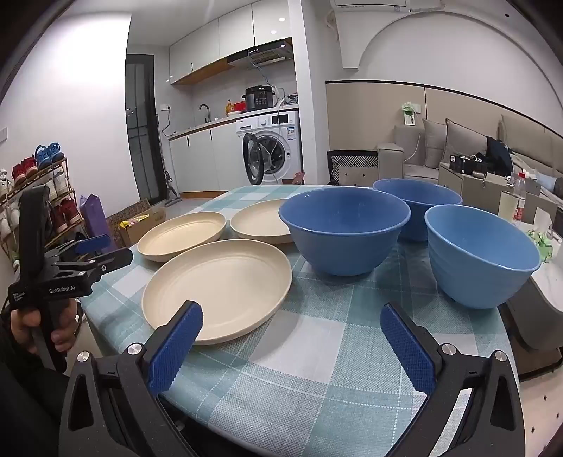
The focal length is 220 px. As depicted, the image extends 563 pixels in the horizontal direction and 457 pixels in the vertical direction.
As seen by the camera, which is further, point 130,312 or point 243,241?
point 243,241

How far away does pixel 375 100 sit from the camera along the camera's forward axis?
1.678 m

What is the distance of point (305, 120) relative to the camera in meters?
1.588

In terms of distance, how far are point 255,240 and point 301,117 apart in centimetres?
165.6

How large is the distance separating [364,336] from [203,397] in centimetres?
15.9

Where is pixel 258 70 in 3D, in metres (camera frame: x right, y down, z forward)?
(-0.406, -2.062, 1.940)

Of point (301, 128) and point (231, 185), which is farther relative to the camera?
point (231, 185)

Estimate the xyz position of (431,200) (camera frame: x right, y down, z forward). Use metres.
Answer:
(0.277, -0.085, 0.358)

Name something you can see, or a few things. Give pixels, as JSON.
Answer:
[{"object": "shoe rack", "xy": [60, 198]}]

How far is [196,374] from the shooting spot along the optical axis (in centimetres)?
15.7

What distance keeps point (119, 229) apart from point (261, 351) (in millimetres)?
1427

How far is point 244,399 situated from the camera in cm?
13.8

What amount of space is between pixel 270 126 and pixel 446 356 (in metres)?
1.944

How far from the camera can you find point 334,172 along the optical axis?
221.4 centimetres

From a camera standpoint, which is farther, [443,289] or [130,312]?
[130,312]

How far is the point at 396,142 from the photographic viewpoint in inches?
67.37

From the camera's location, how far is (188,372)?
15.7cm

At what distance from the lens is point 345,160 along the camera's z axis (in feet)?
6.917
